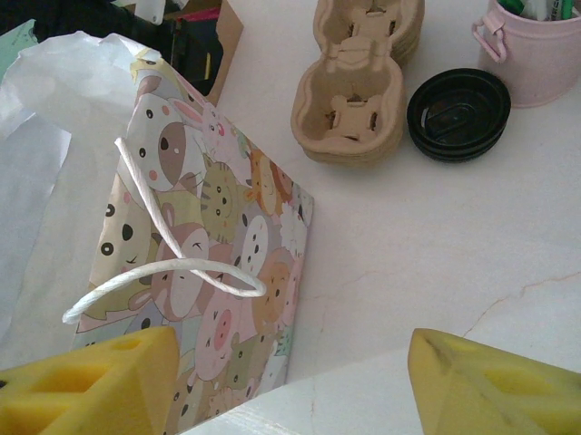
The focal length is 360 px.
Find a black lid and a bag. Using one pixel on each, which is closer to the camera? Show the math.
Black lid: at (458, 111), depth ≈ 35.4 cm
Bag: at (232, 210), depth ≈ 24.0 cm
Depths: 24.0 < 35.4
Closer to the camera: bag
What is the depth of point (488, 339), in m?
0.316
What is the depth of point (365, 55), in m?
0.345
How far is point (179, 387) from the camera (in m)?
0.199
